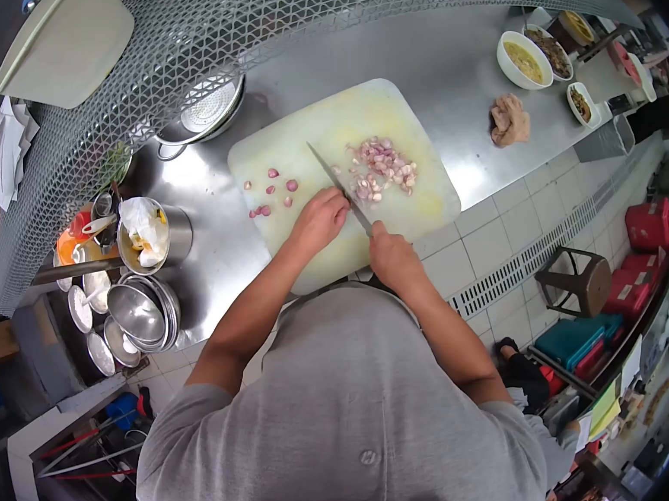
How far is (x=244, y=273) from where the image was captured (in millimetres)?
541

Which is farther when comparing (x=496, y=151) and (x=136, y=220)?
(x=496, y=151)

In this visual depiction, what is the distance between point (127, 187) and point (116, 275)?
0.776 feet

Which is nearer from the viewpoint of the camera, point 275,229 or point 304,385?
point 304,385

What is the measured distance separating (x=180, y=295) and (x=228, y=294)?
0.133m

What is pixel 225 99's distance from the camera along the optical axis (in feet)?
1.545

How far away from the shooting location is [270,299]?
41.3 centimetres

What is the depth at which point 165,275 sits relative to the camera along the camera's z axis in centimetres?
54.0

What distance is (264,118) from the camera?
527mm

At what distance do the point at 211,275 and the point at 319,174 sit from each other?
319mm

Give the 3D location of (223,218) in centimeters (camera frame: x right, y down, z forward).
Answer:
(-23.6, -6.9, 53.3)

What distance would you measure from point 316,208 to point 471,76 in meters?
0.550

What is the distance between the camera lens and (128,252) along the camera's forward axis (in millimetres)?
464

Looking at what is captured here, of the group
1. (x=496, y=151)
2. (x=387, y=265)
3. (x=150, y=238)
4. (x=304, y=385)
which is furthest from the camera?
(x=496, y=151)

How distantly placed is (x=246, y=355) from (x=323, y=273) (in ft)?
0.686

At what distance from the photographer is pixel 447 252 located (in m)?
1.354

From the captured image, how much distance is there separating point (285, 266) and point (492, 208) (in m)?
1.362

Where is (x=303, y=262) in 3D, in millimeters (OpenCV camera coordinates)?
(-52, 19, 438)

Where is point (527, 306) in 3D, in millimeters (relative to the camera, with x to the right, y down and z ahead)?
(1244, 366, 1356)

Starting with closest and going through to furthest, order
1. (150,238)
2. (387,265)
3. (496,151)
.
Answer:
1. (387,265)
2. (150,238)
3. (496,151)

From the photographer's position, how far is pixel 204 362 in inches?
13.11

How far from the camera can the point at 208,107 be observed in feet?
1.546
